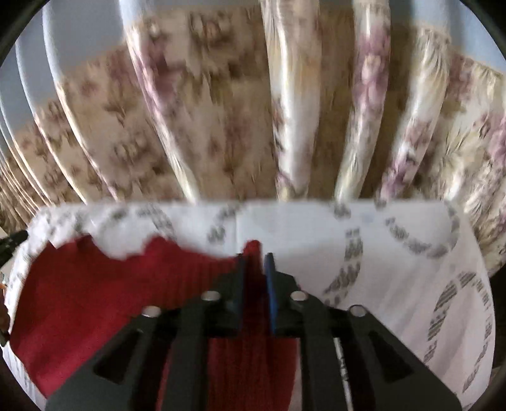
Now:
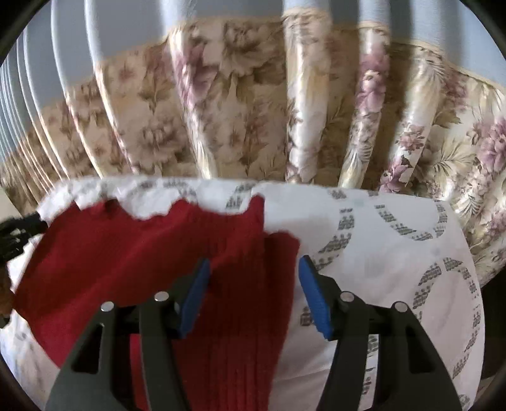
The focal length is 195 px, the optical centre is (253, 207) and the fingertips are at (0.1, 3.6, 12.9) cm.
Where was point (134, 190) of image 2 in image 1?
[107, 222]
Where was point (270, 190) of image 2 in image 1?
[260, 214]
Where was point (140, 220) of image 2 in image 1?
[116, 262]
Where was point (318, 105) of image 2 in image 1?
[309, 100]
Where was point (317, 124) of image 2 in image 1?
[309, 123]
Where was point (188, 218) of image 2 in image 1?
[166, 260]
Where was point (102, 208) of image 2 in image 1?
[75, 249]
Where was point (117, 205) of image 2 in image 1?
[92, 242]
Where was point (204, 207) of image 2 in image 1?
[182, 243]
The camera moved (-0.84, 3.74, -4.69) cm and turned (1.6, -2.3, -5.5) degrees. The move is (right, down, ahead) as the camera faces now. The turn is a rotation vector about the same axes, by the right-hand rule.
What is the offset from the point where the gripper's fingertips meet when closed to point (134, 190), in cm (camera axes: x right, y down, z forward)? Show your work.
Same point in image 1: (107, 222)
Lens distortion: too large to triangulate
Depth ~ 28.9 cm
Right of the camera ~ -20.5 cm
Down from the camera ~ -3.0 cm
Offset = (right, down, depth) - fingertips = (-20.5, -3.0, 28.9) - (0.1, 3.6, 12.9) = (-20.6, -6.6, 16.0) cm
Would closing now pinch that exact spot? no
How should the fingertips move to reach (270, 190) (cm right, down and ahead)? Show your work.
Same point in image 1: (260, 214)
Lens distortion: small
Corrected for the turn = (260, 214) rotated by (-1.6, 2.3, 5.5) degrees = (267, 220)
Shift in y = 220 - 190 = 30 px
Pixels from centre = 220 - 207 = 13 px
Depth = (focal length * move down - pixels from centre * move ahead) / shift = (195 * 3.74 - 13 * (-4.69)) / 30 = (729.3 - (-60.97)) / 30 = 790.27 / 30 = 26.3 cm
Right of the camera = (x - centre x) * depth / focal length = (270 - 253) * 26.3 / 195 = 2.3 cm
Down from the camera = (y - centre y) * depth / focal length = (190 - 207) * 26.3 / 195 = -2.3 cm
Offset = (right, down, depth) - fingertips = (2.3, -2.3, 26.3) - (0.1, 3.6, 12.9) = (2.2, -5.9, 13.4) cm
Would closing now pinch that exact spot? no
